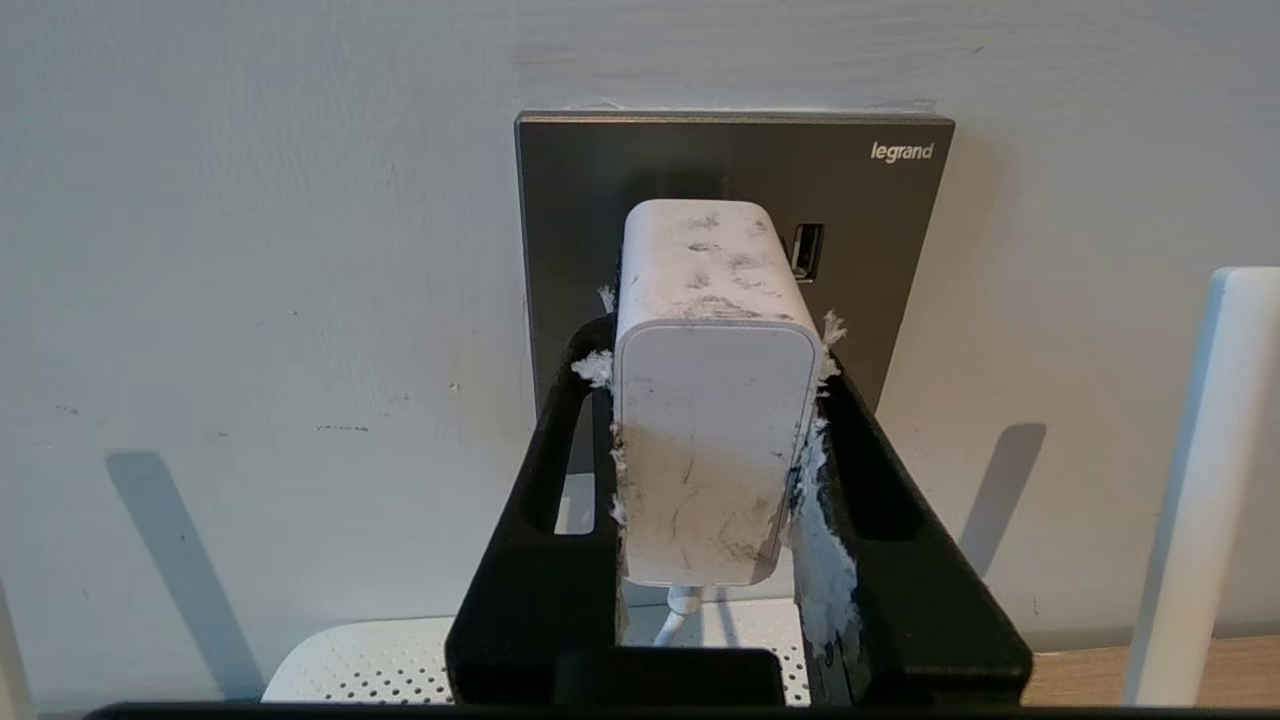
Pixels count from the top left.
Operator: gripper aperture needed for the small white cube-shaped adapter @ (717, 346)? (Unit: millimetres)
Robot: That'd be about 29 millimetres.
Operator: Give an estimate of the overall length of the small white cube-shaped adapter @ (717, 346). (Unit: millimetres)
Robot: Estimated 68 millimetres.
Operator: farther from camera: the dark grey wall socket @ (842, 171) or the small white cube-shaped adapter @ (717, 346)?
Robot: The dark grey wall socket is deeper.
